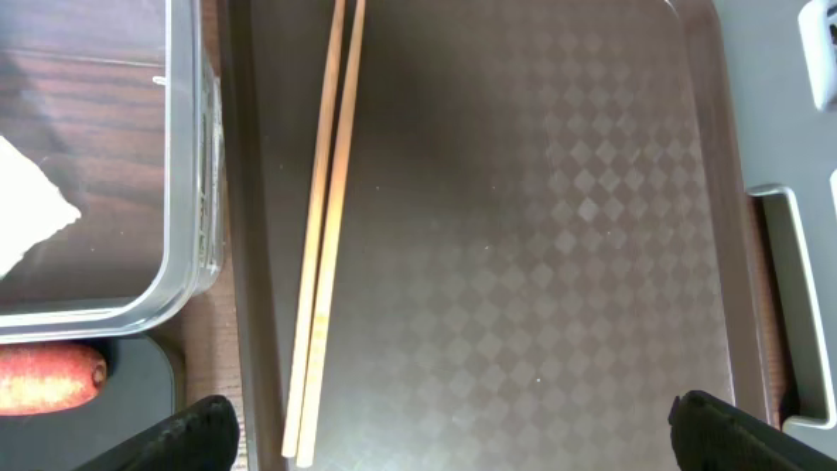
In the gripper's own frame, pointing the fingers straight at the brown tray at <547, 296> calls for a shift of 5 cm right and 7 cm down.
